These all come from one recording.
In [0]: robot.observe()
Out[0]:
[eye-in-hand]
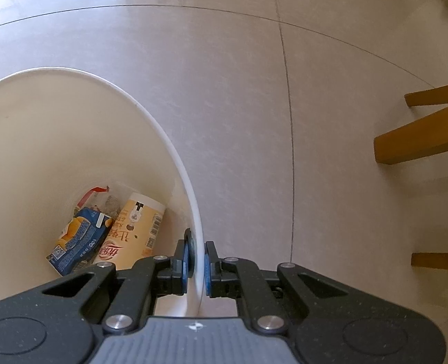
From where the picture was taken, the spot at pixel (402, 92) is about 0.57m away.
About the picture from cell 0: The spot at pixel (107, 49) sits 0.41m from the camera.
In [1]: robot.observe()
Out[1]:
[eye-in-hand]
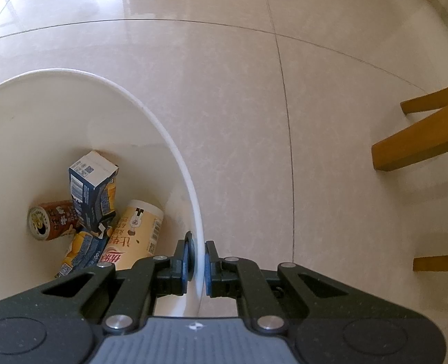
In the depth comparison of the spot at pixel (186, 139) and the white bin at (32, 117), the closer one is the white bin at (32, 117).
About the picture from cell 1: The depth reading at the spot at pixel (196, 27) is 0.49m.
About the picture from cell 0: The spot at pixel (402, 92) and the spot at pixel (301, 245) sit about 0.55m from each other.
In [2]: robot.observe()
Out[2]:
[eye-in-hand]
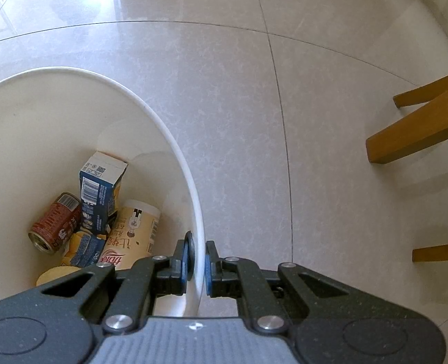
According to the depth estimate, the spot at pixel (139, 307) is 0.06m from the camera.
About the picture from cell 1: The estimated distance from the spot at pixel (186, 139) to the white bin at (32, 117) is 0.29m.
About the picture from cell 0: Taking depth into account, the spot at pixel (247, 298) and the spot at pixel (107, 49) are 0.50m apart.
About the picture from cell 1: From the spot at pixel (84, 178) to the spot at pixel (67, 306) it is 0.18m.
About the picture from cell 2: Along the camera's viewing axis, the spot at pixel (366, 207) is 0.49m out.
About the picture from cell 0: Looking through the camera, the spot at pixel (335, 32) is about 0.54m away.
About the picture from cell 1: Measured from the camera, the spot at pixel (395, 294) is 0.46m away.
